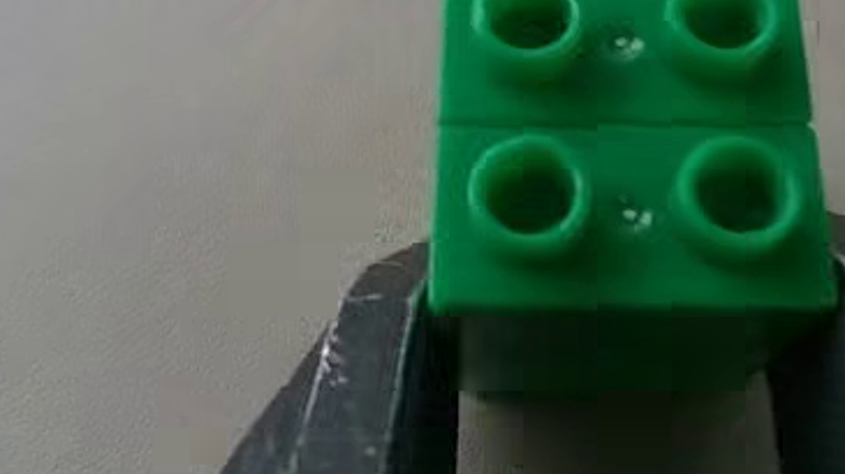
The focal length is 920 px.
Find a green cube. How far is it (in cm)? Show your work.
Position in the image: (628, 230)
Opposite edges: (437, 184), (819, 180)
Apparent size = sqrt((819 - 437)^2 + (184 - 180)^2) = 382 px
Actual size: about 3.3 cm
Depth = focal length * actual size / apparent size = 920 * 3.3 / 382 = 7.9 cm
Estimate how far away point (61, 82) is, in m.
0.122
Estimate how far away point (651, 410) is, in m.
0.094
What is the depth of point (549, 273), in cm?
7.5
